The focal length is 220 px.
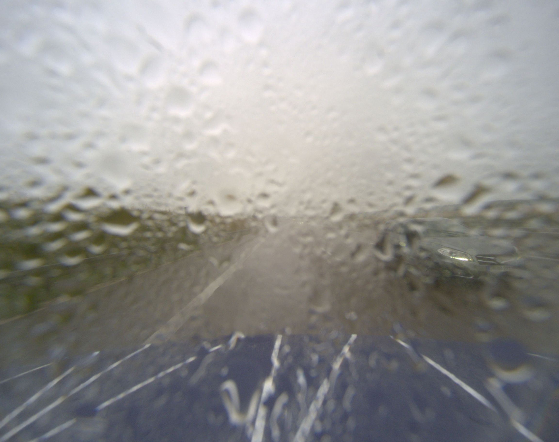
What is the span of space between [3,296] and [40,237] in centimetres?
659

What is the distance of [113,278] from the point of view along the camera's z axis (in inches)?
277

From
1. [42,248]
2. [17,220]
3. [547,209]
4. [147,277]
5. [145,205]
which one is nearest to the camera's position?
[147,277]

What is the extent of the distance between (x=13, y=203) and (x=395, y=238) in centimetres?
1683

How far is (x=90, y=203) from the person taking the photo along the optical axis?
47.2 feet

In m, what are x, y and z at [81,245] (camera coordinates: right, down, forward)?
(-9.04, 1.10, 10.08)

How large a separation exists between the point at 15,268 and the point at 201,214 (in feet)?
83.4

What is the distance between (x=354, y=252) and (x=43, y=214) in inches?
603

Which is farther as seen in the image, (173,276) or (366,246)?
(366,246)

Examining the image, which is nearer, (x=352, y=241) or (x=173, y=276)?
(x=173, y=276)

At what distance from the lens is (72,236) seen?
34.4 feet

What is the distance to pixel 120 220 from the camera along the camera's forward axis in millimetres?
14581

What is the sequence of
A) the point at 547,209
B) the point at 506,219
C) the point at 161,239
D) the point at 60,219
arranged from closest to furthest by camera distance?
the point at 60,219 → the point at 161,239 → the point at 547,209 → the point at 506,219

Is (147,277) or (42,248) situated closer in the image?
(147,277)

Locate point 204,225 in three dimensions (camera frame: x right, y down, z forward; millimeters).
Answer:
(-9483, 609, 27839)

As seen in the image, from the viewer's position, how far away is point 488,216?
3448 cm

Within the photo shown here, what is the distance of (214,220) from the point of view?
34.6 m

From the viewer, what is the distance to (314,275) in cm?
101

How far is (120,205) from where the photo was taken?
17260mm

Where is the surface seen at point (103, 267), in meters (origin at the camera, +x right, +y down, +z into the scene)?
(-4.98, 1.33, 6.22)

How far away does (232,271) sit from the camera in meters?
7.52

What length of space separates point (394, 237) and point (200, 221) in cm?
2513

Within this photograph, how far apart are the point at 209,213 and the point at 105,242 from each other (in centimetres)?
2790
